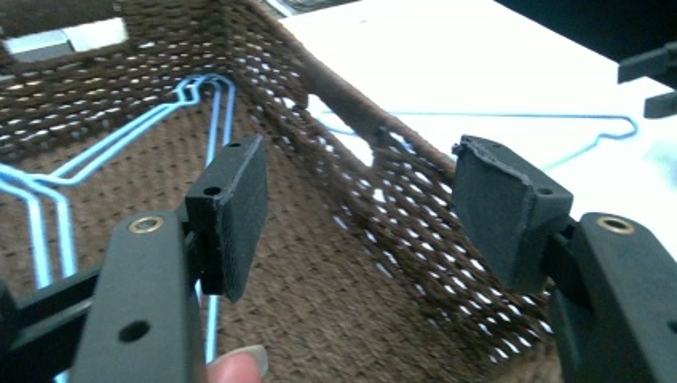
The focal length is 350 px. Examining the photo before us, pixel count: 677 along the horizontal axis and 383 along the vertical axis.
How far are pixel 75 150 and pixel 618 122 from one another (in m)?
0.598

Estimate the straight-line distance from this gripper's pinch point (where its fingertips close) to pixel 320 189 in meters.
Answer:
0.196

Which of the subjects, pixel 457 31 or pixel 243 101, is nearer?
pixel 243 101

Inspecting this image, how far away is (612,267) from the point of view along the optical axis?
62 mm

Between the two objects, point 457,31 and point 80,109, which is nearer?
point 80,109

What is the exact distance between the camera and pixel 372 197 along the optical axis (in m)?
0.243

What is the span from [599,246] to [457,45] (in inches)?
20.36

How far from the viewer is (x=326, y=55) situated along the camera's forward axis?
452mm

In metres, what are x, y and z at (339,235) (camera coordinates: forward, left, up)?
(0.278, 0.000, -0.035)

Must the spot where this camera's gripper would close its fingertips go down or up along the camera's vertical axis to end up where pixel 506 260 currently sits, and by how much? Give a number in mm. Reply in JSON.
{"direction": "down", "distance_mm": 22}

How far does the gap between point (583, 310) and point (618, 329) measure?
0.72 inches

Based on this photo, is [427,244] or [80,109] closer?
[427,244]

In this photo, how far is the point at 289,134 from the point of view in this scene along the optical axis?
0.306 m

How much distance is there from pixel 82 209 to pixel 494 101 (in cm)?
44.4

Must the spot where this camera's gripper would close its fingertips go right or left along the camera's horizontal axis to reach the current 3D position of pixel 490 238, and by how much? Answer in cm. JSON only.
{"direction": "right", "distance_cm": 3.7}

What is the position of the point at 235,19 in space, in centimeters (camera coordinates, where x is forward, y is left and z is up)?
(31.3, 9.4, 15.6)

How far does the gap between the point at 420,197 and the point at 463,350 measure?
111 millimetres

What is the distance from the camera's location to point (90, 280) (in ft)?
0.233

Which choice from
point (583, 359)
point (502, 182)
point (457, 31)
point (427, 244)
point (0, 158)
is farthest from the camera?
point (457, 31)

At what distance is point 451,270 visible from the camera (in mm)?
207

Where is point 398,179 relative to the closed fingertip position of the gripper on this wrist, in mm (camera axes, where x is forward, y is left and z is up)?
(111, -33, 3)

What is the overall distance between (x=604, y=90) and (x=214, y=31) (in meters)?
0.510

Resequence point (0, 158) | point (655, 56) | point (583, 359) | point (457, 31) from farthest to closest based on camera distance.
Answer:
point (457, 31) > point (655, 56) > point (0, 158) > point (583, 359)

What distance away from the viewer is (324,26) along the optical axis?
0.536 meters

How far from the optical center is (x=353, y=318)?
0.237 meters

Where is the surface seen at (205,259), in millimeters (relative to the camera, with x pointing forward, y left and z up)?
(82, 32, -16)

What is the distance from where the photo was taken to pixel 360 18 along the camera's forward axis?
56.7 cm
